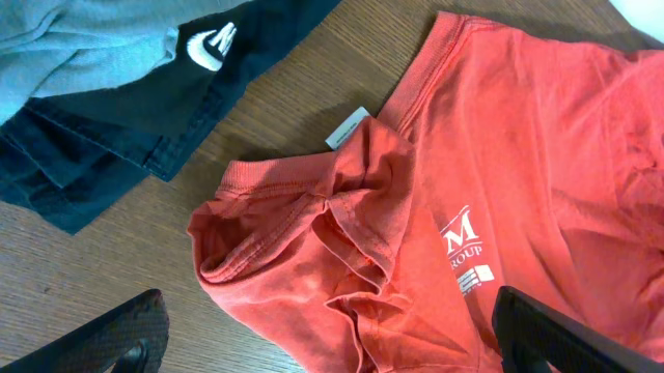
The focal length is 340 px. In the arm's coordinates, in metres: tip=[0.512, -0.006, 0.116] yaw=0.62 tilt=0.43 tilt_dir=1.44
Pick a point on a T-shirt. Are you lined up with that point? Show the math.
T-shirt: at (365, 239)
Where the gripper would land: (277, 222)
Offset right in the picture ≈ 0.046 m
Offset up in the picture ≈ -0.008 m
Picture right, in the arm's axes = (cos(yaw), sin(yaw)) = (cos(0.62), sin(0.62)) = (0.814, 0.581)
Picture up, in the arm's axes = (-sin(yaw), cos(yaw)) = (-0.581, 0.814)
Move = offset right × picture right + offset up × picture up = 0.046 × (0.814, 0.581) + (-0.008) × (-0.581, 0.814) = (0.042, 0.020) m
Goal = tip + move = (0.512, -0.006) + (0.042, 0.020) = (0.554, 0.014) m
Length of the move = √(0.042² + 0.020²) = 0.047 m
Lined up (within 0.02 m)? 0.047 ≥ 0.02, so no
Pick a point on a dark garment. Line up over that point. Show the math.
Dark garment: at (77, 159)
Where the gripper would land: (277, 222)
Offset right in the picture ≈ -0.093 m
Offset up in the picture ≈ 0.037 m
Picture right, in the arm's axes = (cos(yaw), sin(yaw)) = (cos(0.62), sin(0.62)) = (0.814, 0.581)
Picture up, in the arm's axes = (-sin(yaw), cos(yaw)) = (-0.581, 0.814)
Move = offset right × picture right + offset up × picture up = -0.093 × (0.814, 0.581) + 0.037 × (-0.581, 0.814) = (-0.097, -0.024) m
Goal = tip + move = (0.512, -0.006) + (-0.097, -0.024) = (0.415, -0.030) m
Length of the move = √((-0.097)² + (-0.024)²) = 0.100 m
Lined up before moving (within 0.02 m)? 0.100 ≥ 0.02, so no
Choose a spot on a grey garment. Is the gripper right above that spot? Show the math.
Grey garment: at (81, 46)
Where the gripper would land: (277, 222)
Offset right in the picture ≈ -0.072 m
Offset up in the picture ≈ 0.078 m
Picture right, in the arm's axes = (cos(yaw), sin(yaw)) = (cos(0.62), sin(0.62)) = (0.814, 0.581)
Picture up, in the arm's axes = (-sin(yaw), cos(yaw)) = (-0.581, 0.814)
Move = offset right × picture right + offset up × picture up = -0.072 × (0.814, 0.581) + 0.078 × (-0.581, 0.814) = (-0.104, 0.022) m
Goal = tip + move = (0.512, -0.006) + (-0.104, 0.022) = (0.408, 0.016) m
Length of the move = √((-0.104)² + 0.022²) = 0.106 m
Lined up (within 0.02 m)? 0.106 ≥ 0.02, so no
